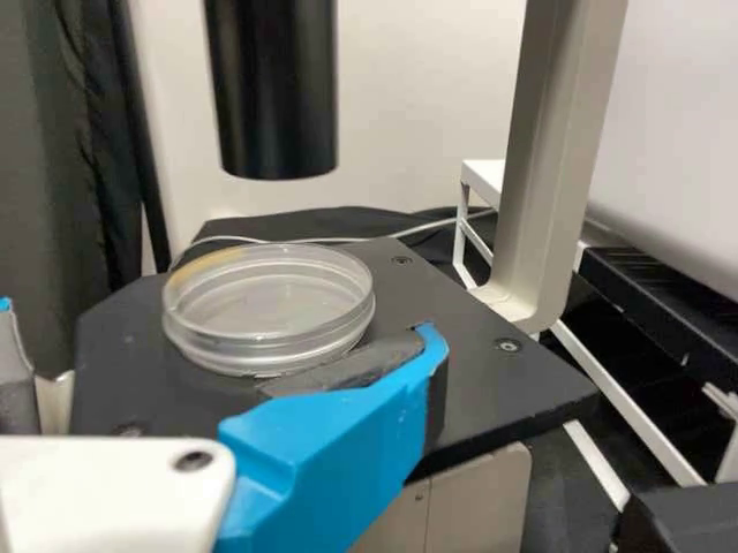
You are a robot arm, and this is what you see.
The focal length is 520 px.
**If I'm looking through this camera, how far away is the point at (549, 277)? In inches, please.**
10.4 inches

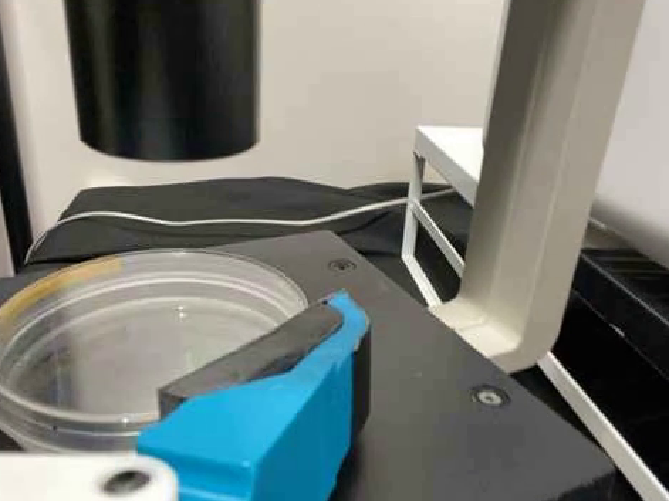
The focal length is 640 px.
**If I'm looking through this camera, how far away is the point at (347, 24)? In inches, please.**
32.8 inches

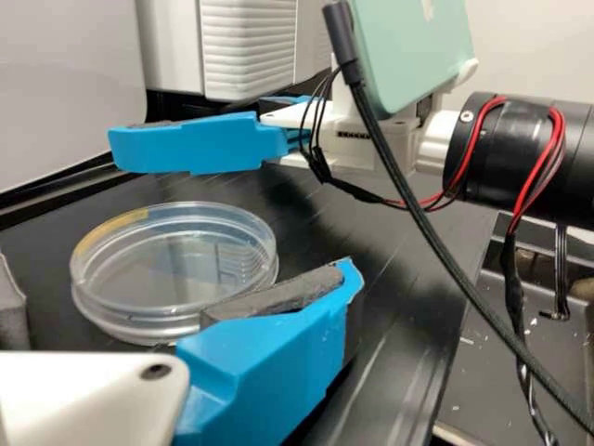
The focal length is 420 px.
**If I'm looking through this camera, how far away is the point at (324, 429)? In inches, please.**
5.4 inches

